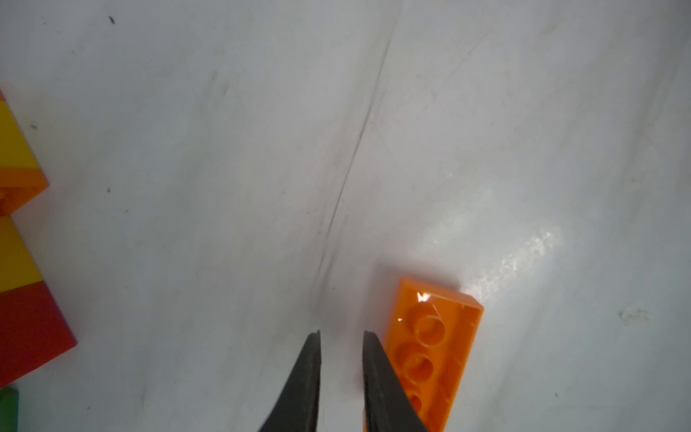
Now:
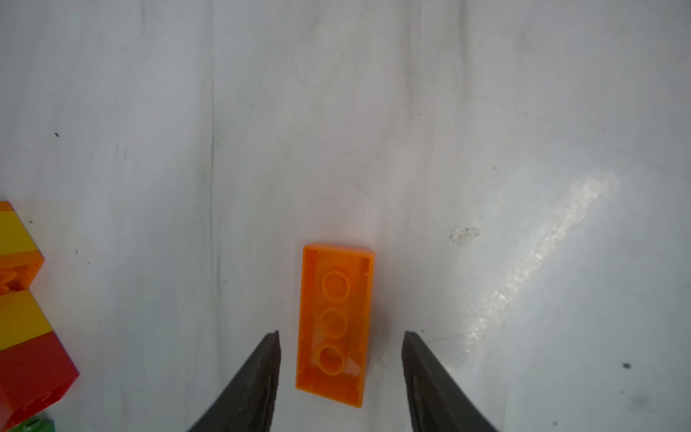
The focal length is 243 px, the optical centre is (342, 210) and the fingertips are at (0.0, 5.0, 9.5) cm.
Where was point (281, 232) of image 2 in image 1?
[425, 253]
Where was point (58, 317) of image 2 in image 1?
[54, 264]
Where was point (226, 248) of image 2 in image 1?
[346, 250]
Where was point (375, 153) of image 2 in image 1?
[570, 204]
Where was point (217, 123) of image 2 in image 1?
[379, 99]
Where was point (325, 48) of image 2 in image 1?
[552, 65]
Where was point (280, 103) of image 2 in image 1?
[474, 107]
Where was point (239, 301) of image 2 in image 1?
[345, 315]
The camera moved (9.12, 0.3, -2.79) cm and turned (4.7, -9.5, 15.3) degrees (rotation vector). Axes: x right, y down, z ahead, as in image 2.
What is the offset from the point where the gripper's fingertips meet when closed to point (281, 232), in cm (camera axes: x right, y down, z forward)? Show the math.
Same point in image 1: (425, 253)
Lens distortion: small
Corrected for the turn = (425, 253) rotated by (-4.7, 9.5, -15.3) degrees = (487, 246)
Shift in x = 487 − 281 = 206 px
Pixels from centre = 487 − 342 = 145 px
Depth = (focal length × move right − pixels from centre × move ahead) ÷ shift = (243 × 9.12 − 145 × (-2.79)) ÷ 206 = (2216.16 − (-404.55)) ÷ 206 = 2620.71 ÷ 206 = 12.7 cm
Right of the camera = (x − centre x) × depth ÷ focal length = (281 − 342) × 12.7 ÷ 243 = -3.2 cm
Down from the camera = (y − centre y) × depth ÷ focal length = (232 − 210) × 12.7 ÷ 243 = 1.1 cm
From the fingertips = (right, down, depth) − fingertips = (-3.2, 1.1, 12.7) − (0.0, 5.0, 9.5) = (-3.2, -3.9, 3.2) cm
Between the fingers? no
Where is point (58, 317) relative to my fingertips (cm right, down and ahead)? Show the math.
Same point in image 1: (54, 264)
Lens distortion: small
Corrected for the turn = (54, 264) rotated by (-4.7, 9.5, -15.3) degrees = (151, 336)
Shift in x = 151 − 58 = 93 px
Pixels from centre = 151 − 342 = -191 px
Depth = (focal length × move right − pixels from centre × move ahead) ÷ shift = (243 × 9.12 − (-191) × (-2.79)) ÷ 93 = (2216.16 − 532.89) ÷ 93 = 1683.27 ÷ 93 = 18.1 cm
Right of the camera ≈ -21.3 cm
Down from the camera ≈ 7.5 cm
From the fingertips = (right, down, depth) − fingertips = (-21.3, 7.5, 18.1) − (0.0, 5.0, 9.5) = (-21.3, 2.5, 8.6) cm
Between the fingers? no
